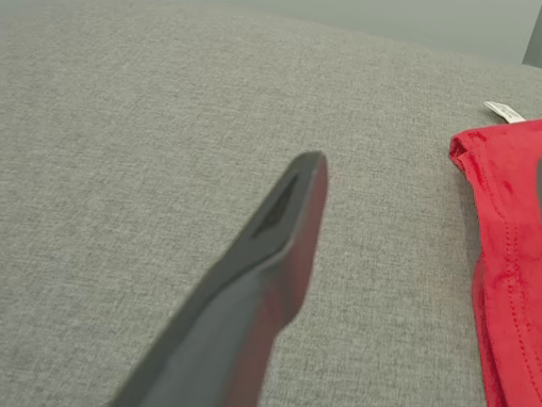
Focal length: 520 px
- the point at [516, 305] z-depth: 19.6 cm
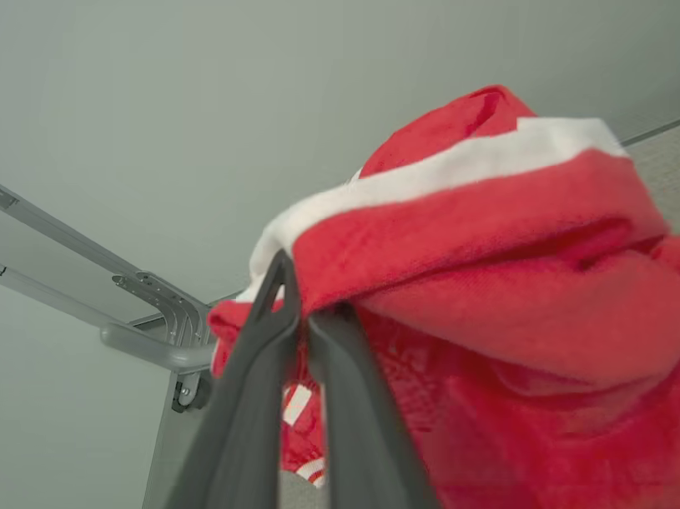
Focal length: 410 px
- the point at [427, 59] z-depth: 44.1 cm
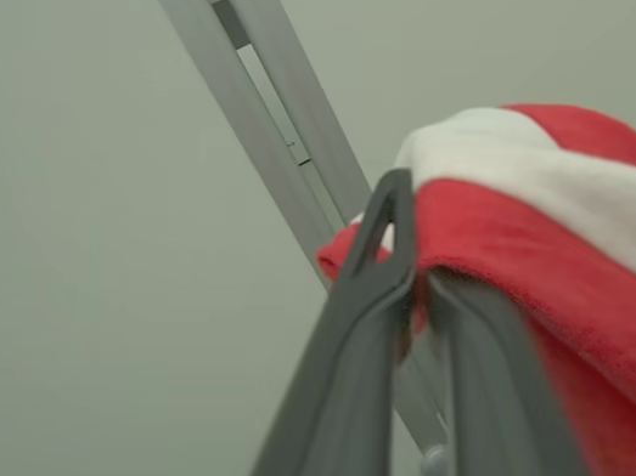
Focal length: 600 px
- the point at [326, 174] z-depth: 52.5 cm
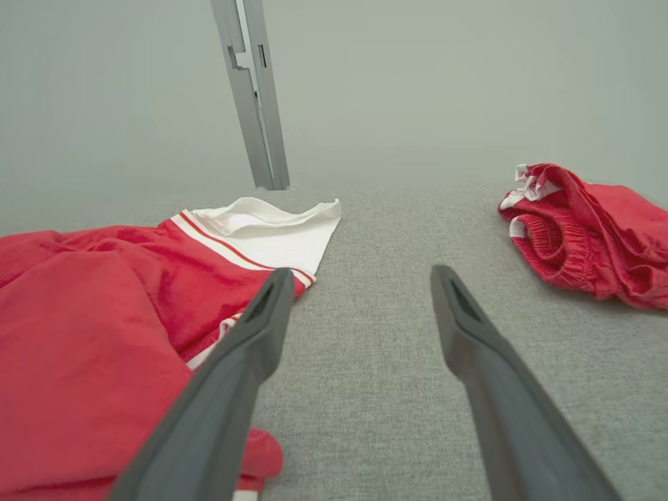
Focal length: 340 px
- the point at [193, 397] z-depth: 6.7 cm
